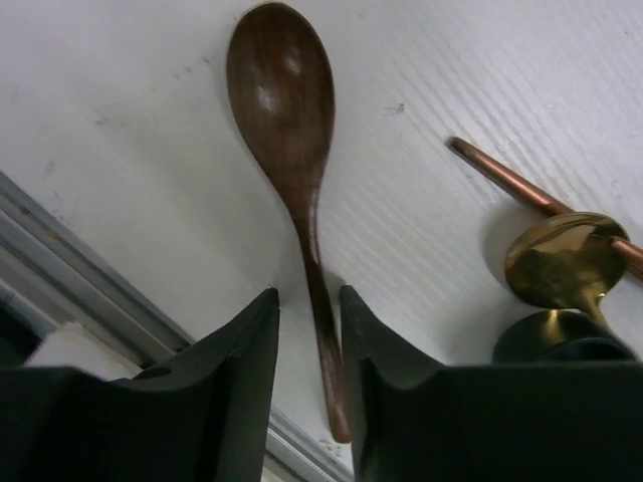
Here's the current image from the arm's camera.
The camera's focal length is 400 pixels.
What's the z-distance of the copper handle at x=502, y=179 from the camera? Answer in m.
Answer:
0.134 m
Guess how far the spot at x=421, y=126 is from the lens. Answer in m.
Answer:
0.133 m
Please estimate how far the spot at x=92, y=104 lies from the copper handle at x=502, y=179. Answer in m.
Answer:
0.141 m
